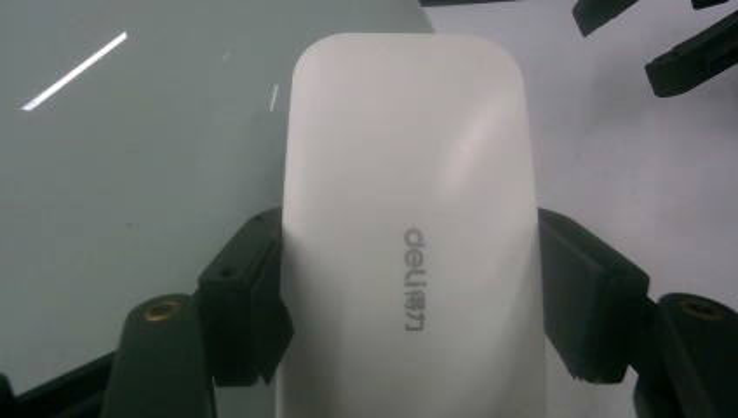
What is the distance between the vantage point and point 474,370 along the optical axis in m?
0.082

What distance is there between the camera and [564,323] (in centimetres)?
7.9

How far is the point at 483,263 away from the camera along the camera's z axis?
85 mm

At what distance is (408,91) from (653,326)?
69 millimetres

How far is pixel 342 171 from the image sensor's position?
89 millimetres

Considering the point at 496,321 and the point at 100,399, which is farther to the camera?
the point at 496,321

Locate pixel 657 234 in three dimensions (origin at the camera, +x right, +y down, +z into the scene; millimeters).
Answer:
(167, 14, 218)

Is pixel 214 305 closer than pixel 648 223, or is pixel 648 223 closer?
pixel 214 305

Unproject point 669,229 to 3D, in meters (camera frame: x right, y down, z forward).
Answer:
(0.175, 0.011, 0.218)

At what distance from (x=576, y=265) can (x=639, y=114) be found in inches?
10.71

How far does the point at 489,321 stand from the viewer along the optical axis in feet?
0.273

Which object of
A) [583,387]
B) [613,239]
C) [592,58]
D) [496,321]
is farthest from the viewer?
[592,58]

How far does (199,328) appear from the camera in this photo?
0.061m

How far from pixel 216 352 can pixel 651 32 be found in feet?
1.391

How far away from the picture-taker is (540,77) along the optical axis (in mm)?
341

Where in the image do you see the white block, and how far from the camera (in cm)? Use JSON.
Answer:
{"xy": [409, 216], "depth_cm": 8.7}

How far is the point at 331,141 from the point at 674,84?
0.189 meters

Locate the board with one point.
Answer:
(131, 175)

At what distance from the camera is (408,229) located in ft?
0.283
